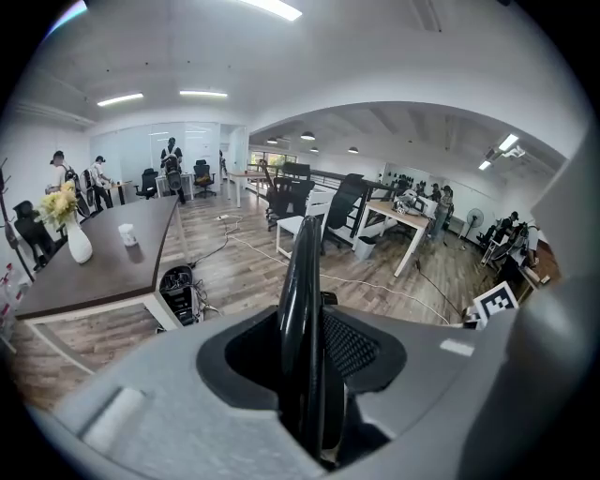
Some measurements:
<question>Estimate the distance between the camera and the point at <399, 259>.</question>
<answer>2.04 m</answer>
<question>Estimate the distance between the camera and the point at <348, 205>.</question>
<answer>1.89 m</answer>
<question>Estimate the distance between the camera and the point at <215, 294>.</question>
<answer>1.12 m</answer>
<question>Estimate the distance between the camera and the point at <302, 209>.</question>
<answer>2.02 m</answer>
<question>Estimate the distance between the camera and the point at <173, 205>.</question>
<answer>0.84 m</answer>
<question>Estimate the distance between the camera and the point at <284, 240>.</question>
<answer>2.13 m</answer>
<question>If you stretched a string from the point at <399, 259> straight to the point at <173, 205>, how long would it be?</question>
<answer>2.93 m</answer>
